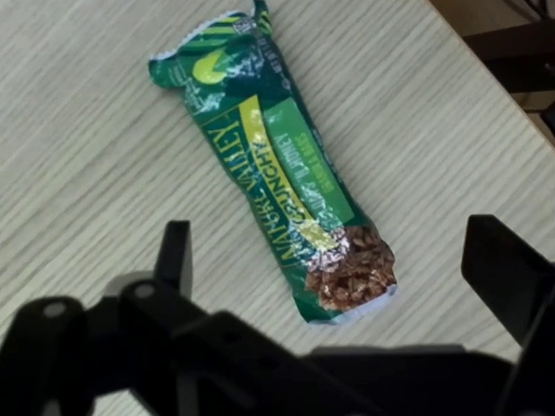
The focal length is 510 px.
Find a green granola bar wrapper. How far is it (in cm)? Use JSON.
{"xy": [226, 67], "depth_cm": 18.4}
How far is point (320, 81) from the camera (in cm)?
21.2
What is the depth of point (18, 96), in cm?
20.4
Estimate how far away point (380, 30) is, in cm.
21.0
